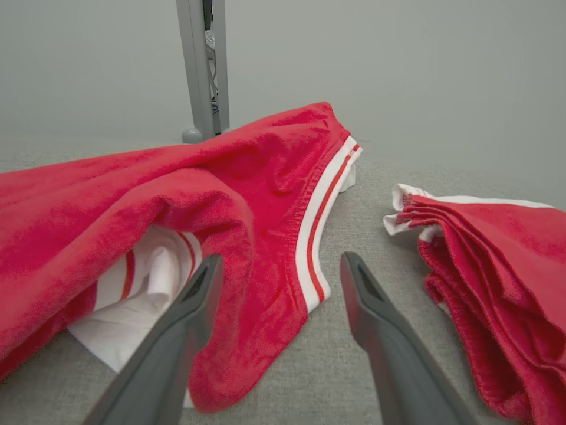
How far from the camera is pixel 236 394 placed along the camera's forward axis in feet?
0.36

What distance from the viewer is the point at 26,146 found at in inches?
9.51

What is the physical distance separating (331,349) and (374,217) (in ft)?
0.36

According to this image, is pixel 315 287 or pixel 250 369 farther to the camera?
pixel 315 287

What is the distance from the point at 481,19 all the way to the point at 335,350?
0.53m

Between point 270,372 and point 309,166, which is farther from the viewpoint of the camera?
point 309,166

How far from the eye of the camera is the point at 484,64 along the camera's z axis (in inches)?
18.47

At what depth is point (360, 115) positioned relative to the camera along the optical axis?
0.54 metres

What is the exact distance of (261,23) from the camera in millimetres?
440

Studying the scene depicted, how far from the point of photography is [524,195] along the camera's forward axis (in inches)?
11.06

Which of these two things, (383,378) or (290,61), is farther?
(290,61)

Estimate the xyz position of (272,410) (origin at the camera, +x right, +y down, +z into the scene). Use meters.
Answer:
(-0.004, 0.077, 0.112)

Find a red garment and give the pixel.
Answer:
(76, 236)

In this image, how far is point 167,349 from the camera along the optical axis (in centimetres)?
6.6

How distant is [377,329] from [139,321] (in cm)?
10.7

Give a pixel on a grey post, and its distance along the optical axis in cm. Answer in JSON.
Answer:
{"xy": [204, 64], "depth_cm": 48.0}

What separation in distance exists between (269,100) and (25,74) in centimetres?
42.6

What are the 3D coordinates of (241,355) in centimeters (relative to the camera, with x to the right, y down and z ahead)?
(-1.8, 6.0, 12.2)

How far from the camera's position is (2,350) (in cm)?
8.9
